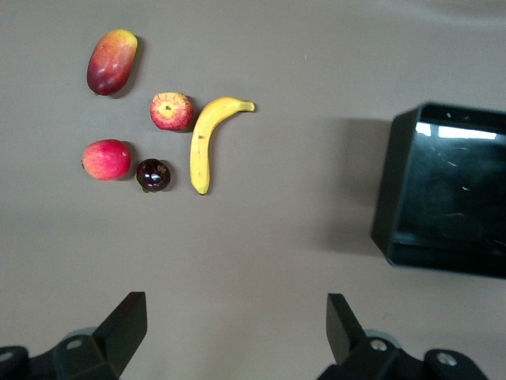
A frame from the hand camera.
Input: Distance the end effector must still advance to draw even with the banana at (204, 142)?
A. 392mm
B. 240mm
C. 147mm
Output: A
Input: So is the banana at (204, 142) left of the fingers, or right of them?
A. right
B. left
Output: B
